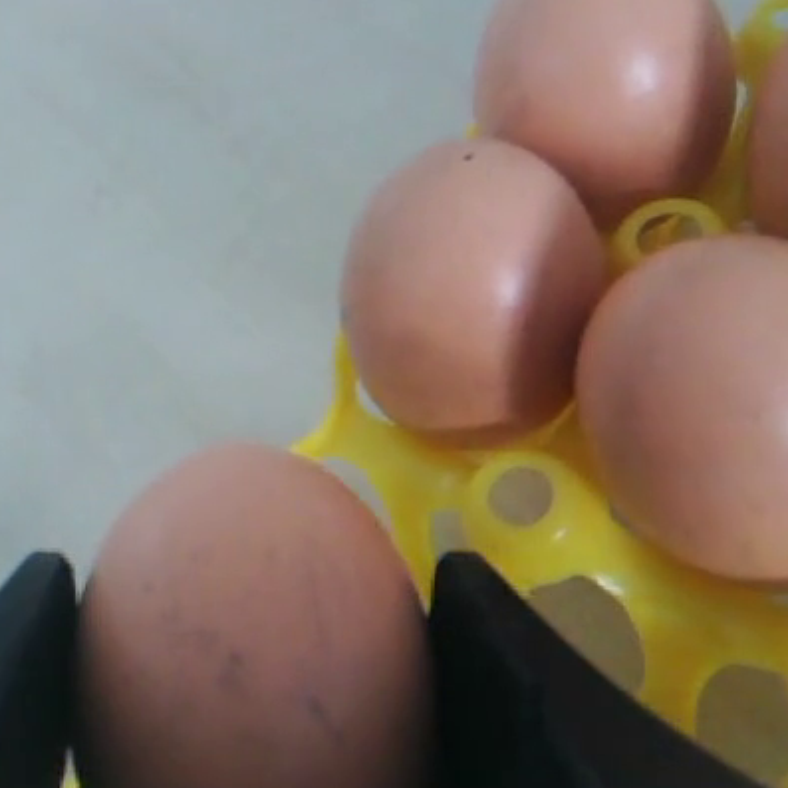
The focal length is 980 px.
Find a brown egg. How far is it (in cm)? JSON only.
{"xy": [253, 733], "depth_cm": 9.4}
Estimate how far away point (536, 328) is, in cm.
14.6
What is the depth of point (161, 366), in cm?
26.6
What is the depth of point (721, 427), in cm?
12.1
